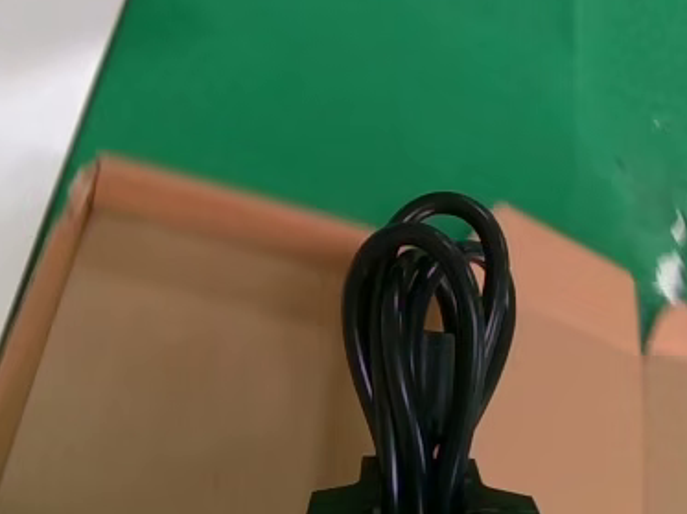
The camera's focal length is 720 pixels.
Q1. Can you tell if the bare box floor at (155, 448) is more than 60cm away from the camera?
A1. Nope.

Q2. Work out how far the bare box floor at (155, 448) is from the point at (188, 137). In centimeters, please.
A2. 16.2cm.

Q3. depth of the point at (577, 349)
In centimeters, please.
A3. 41.7cm.

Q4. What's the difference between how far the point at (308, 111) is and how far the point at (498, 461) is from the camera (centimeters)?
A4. 6.4cm.

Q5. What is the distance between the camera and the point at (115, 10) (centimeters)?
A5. 40.0cm.

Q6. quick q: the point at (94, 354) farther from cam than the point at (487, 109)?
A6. Nope.

